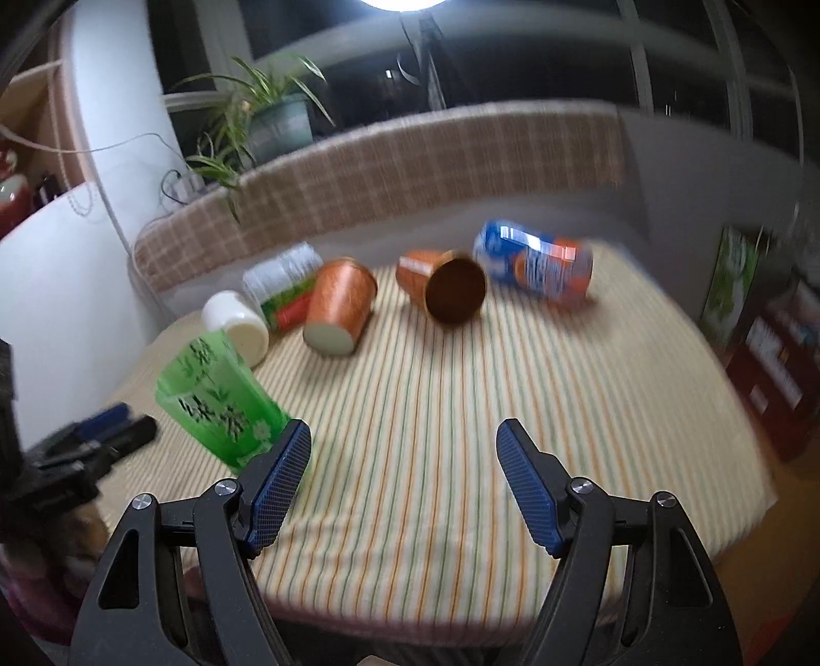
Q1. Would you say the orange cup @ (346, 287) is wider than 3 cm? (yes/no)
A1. yes

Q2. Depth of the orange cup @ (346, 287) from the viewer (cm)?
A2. The depth is 30.4 cm.

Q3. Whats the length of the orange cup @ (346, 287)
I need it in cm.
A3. Best guess, 10.3 cm.

